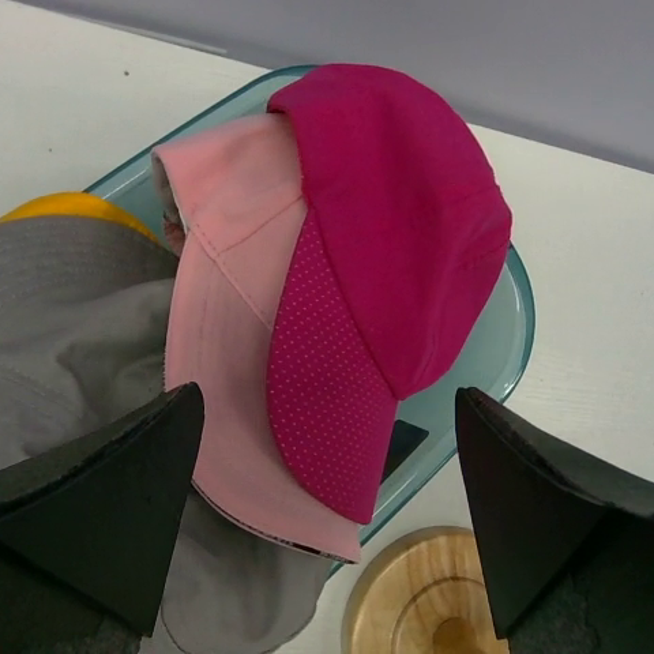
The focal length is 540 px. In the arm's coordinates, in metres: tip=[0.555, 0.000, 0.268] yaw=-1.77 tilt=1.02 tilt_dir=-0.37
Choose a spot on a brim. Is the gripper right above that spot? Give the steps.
Brim: at (331, 402)
Going straight down, the gripper lands at: (291, 393)
Offset right in the image ≈ 0.019 m
Offset up in the image ≈ -0.004 m
Image right, in the arm's axes = (cos(yaw), sin(yaw)) = (cos(-1.77), sin(-1.77)) = (-0.198, -0.980)
Image up, in the arm's axes = (-sin(yaw), cos(yaw)) = (0.980, -0.198)
Move = offset right * image right + offset up * image up = 0.019 * (-0.198, -0.980) + (-0.004) * (0.980, -0.198) = (-0.008, -0.018) m
New position = tip + move = (0.555, 0.000) + (-0.008, -0.018) = (0.547, -0.018) m
Distance to move = sqrt((-0.008)^2 + (-0.018)^2) = 0.01970 m
Lined up (within 0.02 m)? 0.01970 < 0.02, so yes
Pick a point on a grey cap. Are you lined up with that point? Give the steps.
Grey cap: at (41, 312)
Going straight down, the gripper lands at: (291, 393)
Offset right in the image ≈ -0.099 m
Offset up in the image ≈ 0.030 m
Image right, in the arm's axes = (cos(yaw), sin(yaw)) = (cos(-1.77), sin(-1.77)) = (-0.198, -0.980)
Image up, in the arm's axes = (-sin(yaw), cos(yaw)) = (0.980, -0.198)
Move = offset right * image right + offset up * image up = -0.099 * (-0.198, -0.980) + 0.030 * (0.980, -0.198) = (0.049, 0.091) m
New position = tip + move = (0.555, 0.000) + (0.049, 0.091) = (0.604, 0.091) m
Distance to move = sqrt(0.049^2 + 0.091^2) = 0.103 m
Lined up (within 0.02 m)? 0.103 >= 0.02, so no
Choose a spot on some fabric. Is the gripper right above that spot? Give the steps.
Fabric: at (232, 176)
Going straight down, the gripper lands at: (291, 393)
Offset right in the image ≈ -0.026 m
Offset up in the image ≈ 0.104 m
Image right, in the arm's axes = (cos(yaw), sin(yaw)) = (cos(-1.77), sin(-1.77)) = (-0.198, -0.980)
Image up, in the arm's axes = (-sin(yaw), cos(yaw)) = (0.980, -0.198)
Move = offset right * image right + offset up * image up = -0.026 * (-0.198, -0.980) + 0.104 * (0.980, -0.198) = (0.107, 0.005) m
New position = tip + move = (0.555, 0.000) + (0.107, 0.005) = (0.662, 0.005) m
Distance to move = sqrt(0.107^2 + 0.005^2) = 0.107 m
Lined up (within 0.02 m)? 0.107 >= 0.02, so no
